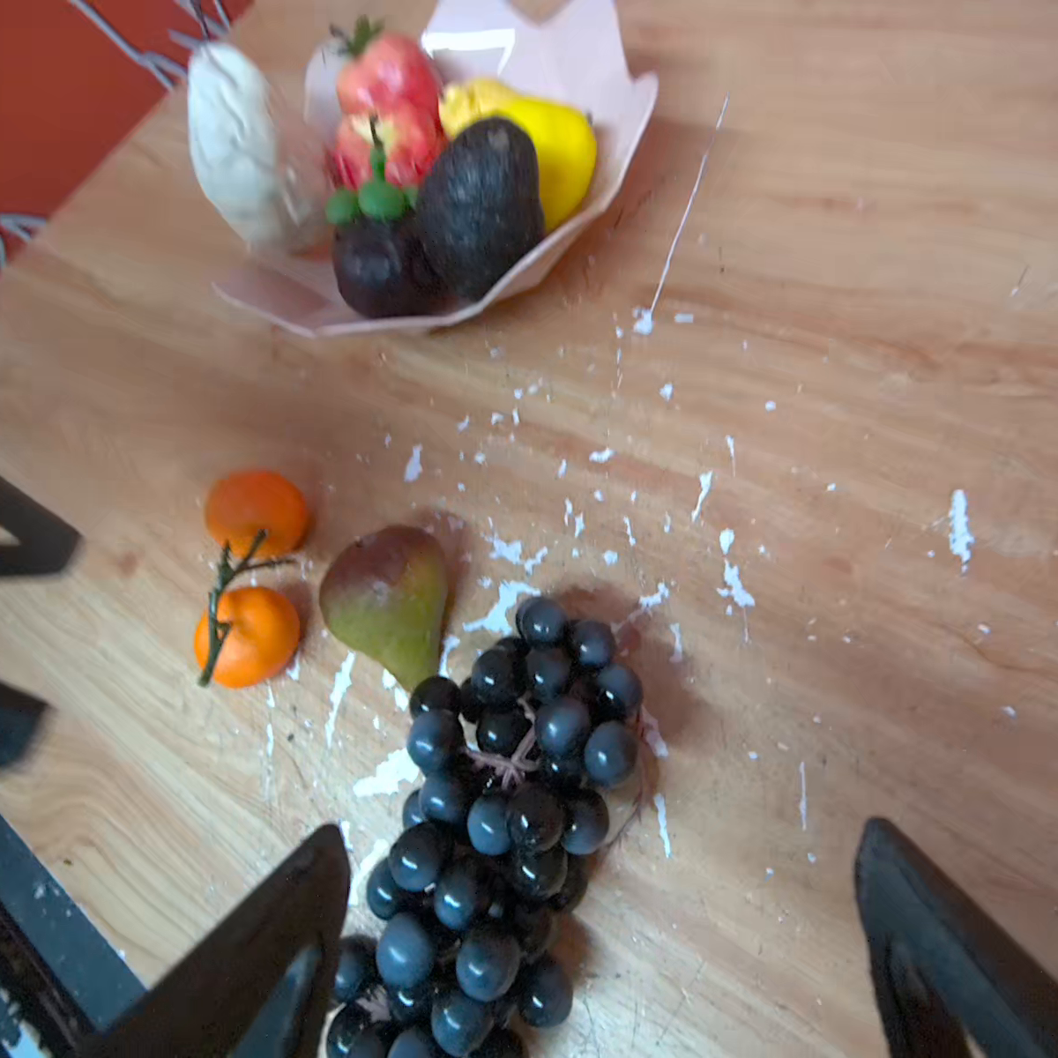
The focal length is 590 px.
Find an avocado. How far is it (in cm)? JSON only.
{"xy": [480, 196], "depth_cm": 24.9}
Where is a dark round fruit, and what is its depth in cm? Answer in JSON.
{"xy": [609, 755], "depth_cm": 19.0}
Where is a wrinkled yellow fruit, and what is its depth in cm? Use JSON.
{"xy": [556, 126], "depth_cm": 29.7}
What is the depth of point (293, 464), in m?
0.34
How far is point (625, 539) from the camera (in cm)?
27.0
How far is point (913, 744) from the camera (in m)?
0.21
